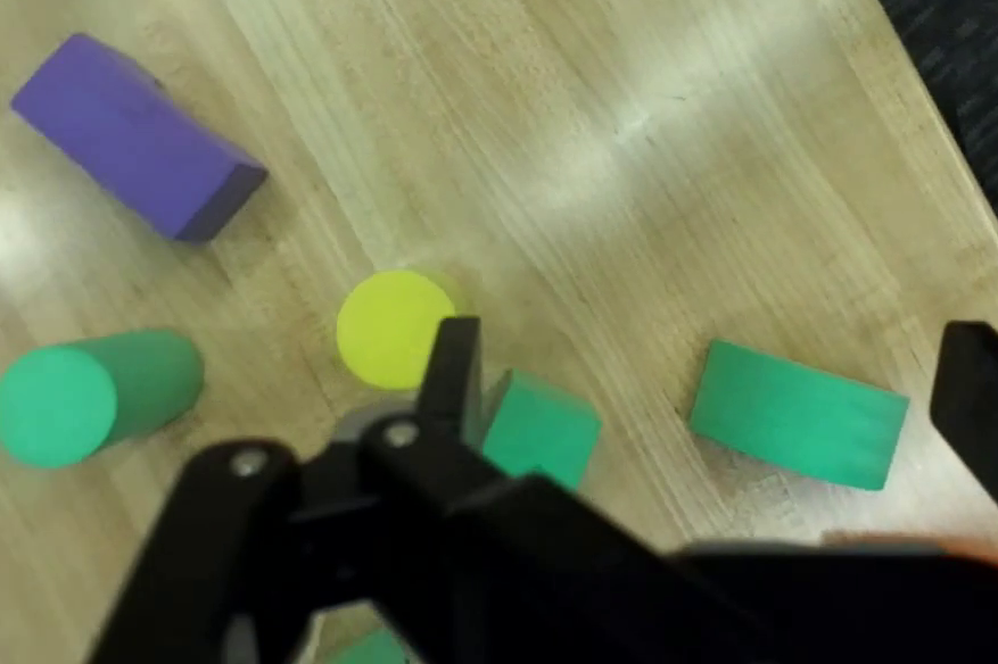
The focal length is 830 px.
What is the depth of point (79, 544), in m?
0.335
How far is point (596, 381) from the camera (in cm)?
34.1
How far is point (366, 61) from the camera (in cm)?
33.9
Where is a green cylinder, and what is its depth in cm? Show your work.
Pixel: (87, 392)
Endpoints: (80, 341), (113, 441)
Apparent size = √((113 − 80)² + (441 − 341)²) = 105 px
Physical size ≈ 3.4 cm
Depth = focal length × physical size ÷ apparent size = 830 × 3.4 ÷ 105 = 26.9 cm
